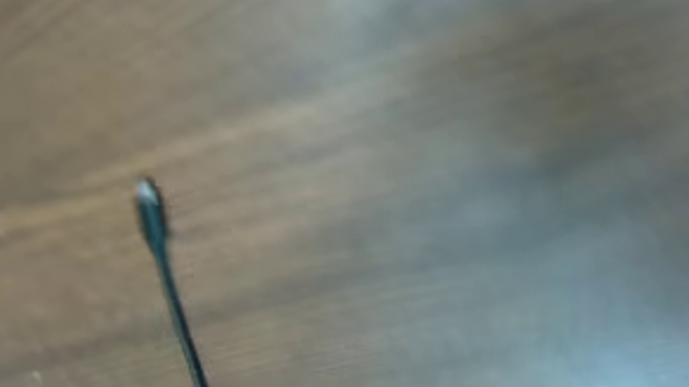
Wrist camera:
Can you estimate how far the surface at column 657, row 352 is from the surface at column 71, row 100?
Answer: 0.261 m.
Find the depth of the surface at column 71, row 100.
Answer: 0.328 m.
Between the surface at column 657, row 352 and the surface at column 123, row 293, which is nearer the lens?
Answer: The surface at column 657, row 352.
Is the gap between the camera and the surface at column 215, row 215 smaller than 0.53 m? (yes/no)
Answer: Yes.
Now find how far the surface at column 60, row 317 is from the surface at column 277, row 119.
Answer: 0.151 m.
Distance between the surface at column 123, row 293 and the surface at column 46, row 326 please
Answer: 0.050 m.
The surface at column 60, row 317 is how far from the camera?
Answer: 0.363 m.
